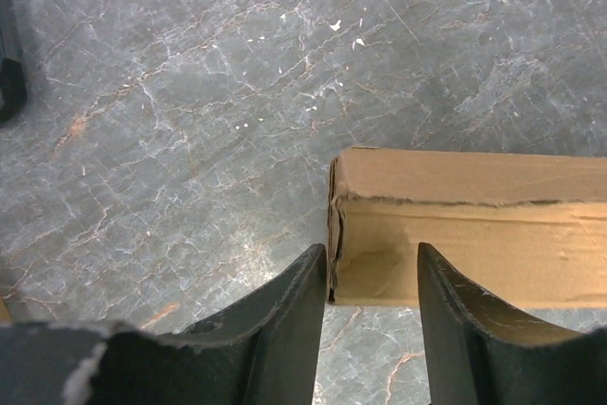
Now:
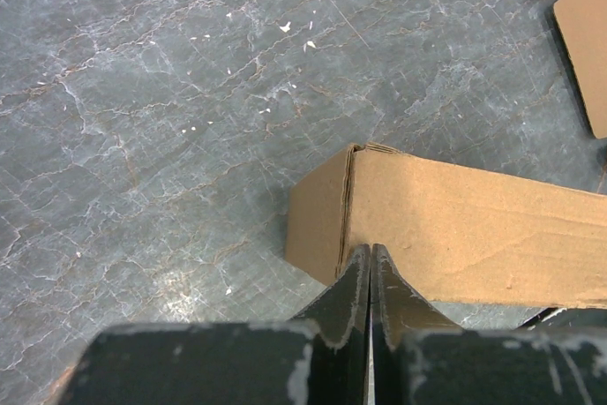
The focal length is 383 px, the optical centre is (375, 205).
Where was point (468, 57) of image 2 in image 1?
[531, 50]
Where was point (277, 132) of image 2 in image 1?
[322, 129]
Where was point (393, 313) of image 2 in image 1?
on the gripper
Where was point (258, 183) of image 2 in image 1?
[302, 177]
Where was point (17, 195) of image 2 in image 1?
[105, 180]
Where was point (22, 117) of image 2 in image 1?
[111, 115]
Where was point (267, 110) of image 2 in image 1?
[314, 108]
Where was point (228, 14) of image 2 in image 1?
[282, 16]
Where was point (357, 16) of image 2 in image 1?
[409, 10]
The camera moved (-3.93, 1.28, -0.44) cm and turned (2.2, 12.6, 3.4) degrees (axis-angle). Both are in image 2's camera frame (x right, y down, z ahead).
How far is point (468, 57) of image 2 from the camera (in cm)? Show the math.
Match in image 1: (531, 50)
Lens distortion: small
With the camera's turn undone = (531, 50) rotated by (-2.2, -12.6, -3.4) degrees = (430, 69)
Disparity in x = 430 - 468 = -38 px
Pixels from centre = 430 - 375 = 55 px
Depth = (focal length * move right - pixels from centre * move ahead) / disparity = (383 * (-3.93) - 55 * (-0.44)) / (-38) = (-1505.19 - (-24.2)) / (-38) = -1480.99 / (-38) = 39.0 cm
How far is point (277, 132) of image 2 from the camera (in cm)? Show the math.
Match in image 1: (322, 129)
Lens distortion: small
With the camera's turn undone = (322, 129) rotated by (-2.2, -12.6, -3.4) degrees = (228, 146)
Disparity in x = 228 - 277 = -49 px
Pixels from centre = 228 - 375 = -147 px
Depth = (focal length * move right - pixels from centre * move ahead) / disparity = (383 * (-3.93) - (-147) * (-0.44)) / (-49) = (-1505.19 - 64.68) / (-49) = -1569.87 / (-49) = 32.0 cm
